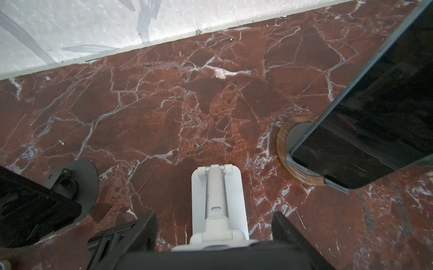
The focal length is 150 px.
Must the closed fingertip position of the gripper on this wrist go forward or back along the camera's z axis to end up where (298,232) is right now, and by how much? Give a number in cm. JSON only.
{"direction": "back", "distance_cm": 2.1}

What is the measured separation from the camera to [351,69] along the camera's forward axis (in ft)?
0.856

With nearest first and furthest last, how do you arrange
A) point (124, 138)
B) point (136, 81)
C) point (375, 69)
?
point (375, 69)
point (124, 138)
point (136, 81)

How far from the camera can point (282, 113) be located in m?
0.239

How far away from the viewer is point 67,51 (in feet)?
1.028

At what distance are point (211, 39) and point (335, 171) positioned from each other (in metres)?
0.289

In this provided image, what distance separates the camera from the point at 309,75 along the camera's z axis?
0.858 feet

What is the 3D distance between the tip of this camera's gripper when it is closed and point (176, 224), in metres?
0.124

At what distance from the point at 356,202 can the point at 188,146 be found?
23.1 cm

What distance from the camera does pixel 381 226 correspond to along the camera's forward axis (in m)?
0.181

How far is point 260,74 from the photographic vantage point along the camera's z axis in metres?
0.267

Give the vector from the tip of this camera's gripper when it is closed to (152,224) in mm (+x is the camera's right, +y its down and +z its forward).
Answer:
(-36, -3, -7)

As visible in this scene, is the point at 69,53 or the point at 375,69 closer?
the point at 375,69

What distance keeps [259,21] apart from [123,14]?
264 mm

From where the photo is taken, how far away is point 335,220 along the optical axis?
18.6 cm

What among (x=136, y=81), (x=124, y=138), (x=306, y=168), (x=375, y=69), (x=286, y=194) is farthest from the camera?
(x=136, y=81)

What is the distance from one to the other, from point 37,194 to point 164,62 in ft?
0.792

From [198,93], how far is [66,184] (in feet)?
0.736

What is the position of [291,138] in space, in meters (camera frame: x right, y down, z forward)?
(0.107, 0.006, 0.214)

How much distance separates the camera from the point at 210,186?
164 millimetres

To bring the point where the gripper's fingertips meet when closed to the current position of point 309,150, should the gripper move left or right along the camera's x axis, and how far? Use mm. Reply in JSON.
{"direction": "right", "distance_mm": 95}

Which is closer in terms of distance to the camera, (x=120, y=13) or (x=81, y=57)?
(x=120, y=13)

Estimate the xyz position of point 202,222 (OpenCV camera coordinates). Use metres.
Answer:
(-0.016, 0.101, 0.185)

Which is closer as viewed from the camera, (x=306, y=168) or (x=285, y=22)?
(x=306, y=168)

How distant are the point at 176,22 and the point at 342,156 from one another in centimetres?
35.7

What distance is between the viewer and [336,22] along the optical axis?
301mm

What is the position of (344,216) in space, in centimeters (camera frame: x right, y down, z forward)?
(15.9, 9.5, 18.7)
